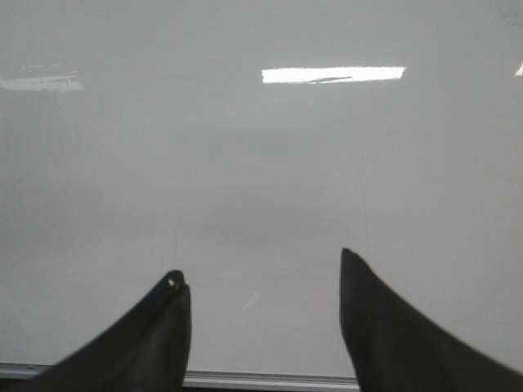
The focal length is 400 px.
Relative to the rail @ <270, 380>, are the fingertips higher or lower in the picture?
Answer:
higher
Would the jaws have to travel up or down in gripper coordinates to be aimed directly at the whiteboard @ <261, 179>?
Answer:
down
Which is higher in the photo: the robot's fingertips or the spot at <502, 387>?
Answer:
the robot's fingertips
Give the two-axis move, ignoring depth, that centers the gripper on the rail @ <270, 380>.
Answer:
0.7 centimetres to the right, 25.6 centimetres down
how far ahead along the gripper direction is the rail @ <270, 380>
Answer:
21.8 centimetres
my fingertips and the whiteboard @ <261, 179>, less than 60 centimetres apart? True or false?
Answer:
true
